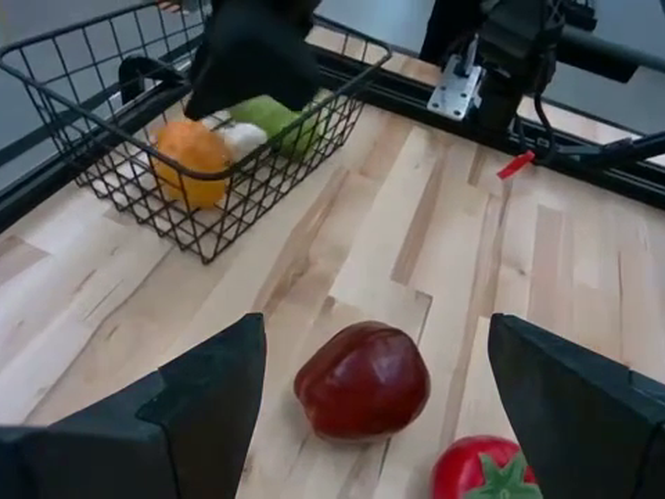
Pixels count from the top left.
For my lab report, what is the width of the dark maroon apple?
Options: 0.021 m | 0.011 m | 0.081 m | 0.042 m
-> 0.081 m
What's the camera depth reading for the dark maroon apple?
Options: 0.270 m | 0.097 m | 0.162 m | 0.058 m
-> 0.270 m
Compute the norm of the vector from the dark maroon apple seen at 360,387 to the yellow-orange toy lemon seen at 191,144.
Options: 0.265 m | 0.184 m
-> 0.265 m
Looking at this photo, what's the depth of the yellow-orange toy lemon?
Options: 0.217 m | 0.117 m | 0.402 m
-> 0.402 m
